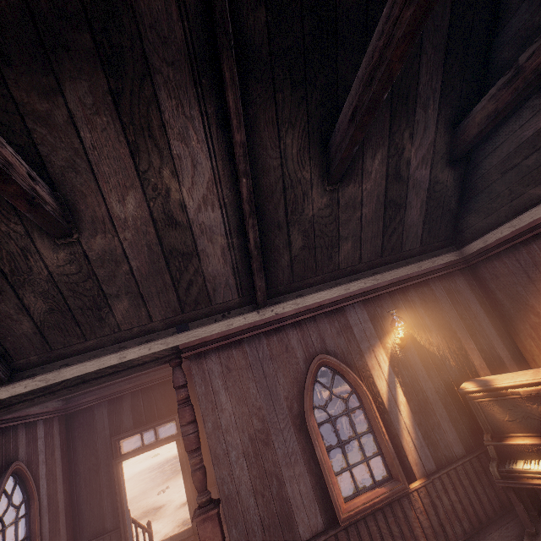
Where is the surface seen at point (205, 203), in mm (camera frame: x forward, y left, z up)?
(4016, 960, 998)

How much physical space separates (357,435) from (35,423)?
6990 mm

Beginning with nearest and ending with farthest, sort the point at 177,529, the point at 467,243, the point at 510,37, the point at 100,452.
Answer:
the point at 510,37
the point at 467,243
the point at 100,452
the point at 177,529

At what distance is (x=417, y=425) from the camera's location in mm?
4512

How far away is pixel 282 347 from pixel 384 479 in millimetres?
2487

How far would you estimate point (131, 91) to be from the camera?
3.24m

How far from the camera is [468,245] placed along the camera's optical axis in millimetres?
5648

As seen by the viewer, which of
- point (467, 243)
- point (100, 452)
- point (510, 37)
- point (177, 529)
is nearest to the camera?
point (510, 37)

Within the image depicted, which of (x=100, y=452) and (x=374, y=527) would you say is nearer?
(x=374, y=527)

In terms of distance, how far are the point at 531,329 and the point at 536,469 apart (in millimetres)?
2521

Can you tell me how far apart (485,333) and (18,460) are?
9.61 m

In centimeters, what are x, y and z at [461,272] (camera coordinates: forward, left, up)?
(577, -406, -5)

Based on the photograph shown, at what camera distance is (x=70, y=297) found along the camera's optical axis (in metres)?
3.92

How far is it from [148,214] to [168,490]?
1621cm

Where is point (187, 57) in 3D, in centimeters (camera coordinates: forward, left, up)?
(329, 101, 259)

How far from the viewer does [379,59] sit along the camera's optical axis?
9.34ft

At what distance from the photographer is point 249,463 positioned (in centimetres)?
400

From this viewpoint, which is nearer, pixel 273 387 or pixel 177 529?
pixel 273 387

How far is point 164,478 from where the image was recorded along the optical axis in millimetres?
16625

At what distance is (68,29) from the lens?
288 cm

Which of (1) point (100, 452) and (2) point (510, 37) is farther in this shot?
(1) point (100, 452)

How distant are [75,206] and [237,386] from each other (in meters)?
3.47

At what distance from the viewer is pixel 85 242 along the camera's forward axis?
371 centimetres
